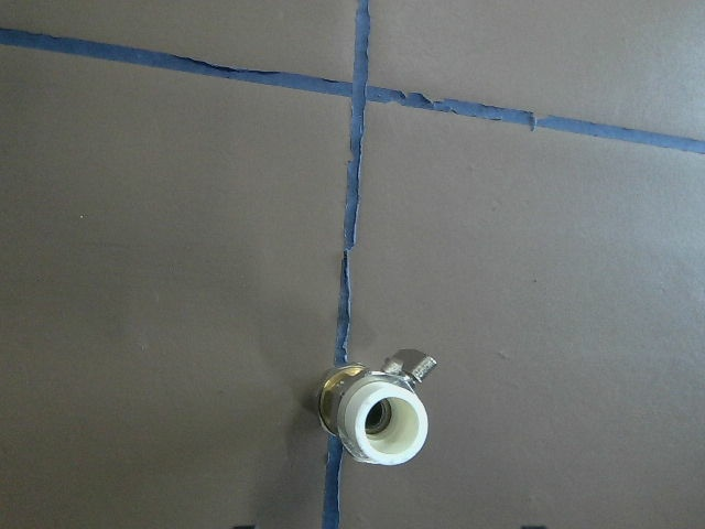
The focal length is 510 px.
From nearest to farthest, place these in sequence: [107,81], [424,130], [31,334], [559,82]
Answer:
[31,334], [107,81], [424,130], [559,82]

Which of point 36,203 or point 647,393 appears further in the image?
point 647,393

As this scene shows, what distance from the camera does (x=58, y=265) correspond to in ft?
0.936

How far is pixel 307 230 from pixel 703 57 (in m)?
0.348

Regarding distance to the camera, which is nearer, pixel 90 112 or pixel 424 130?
pixel 90 112

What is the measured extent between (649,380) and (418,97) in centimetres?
25.5

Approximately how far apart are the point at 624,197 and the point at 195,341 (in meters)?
0.312

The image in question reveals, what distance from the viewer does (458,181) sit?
34.5 centimetres

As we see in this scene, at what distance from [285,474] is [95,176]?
0.671 ft

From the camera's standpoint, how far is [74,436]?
278 mm

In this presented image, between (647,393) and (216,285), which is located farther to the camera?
(647,393)

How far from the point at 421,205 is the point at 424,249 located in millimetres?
29

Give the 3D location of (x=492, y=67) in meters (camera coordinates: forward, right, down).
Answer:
(0.359, 0.098, -0.140)

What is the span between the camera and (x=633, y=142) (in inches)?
14.92

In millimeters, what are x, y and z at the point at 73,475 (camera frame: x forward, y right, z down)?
(275, -151, 112)

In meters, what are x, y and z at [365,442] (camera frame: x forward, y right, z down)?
(0.212, 0.005, 0.073)

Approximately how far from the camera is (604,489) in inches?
13.53

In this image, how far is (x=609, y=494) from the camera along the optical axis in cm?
34.4

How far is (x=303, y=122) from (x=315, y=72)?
0.116 feet

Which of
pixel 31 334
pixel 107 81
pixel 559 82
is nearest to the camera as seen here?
pixel 31 334

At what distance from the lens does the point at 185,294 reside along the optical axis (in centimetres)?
29.8

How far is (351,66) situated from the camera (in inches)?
13.24

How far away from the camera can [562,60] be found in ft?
1.223
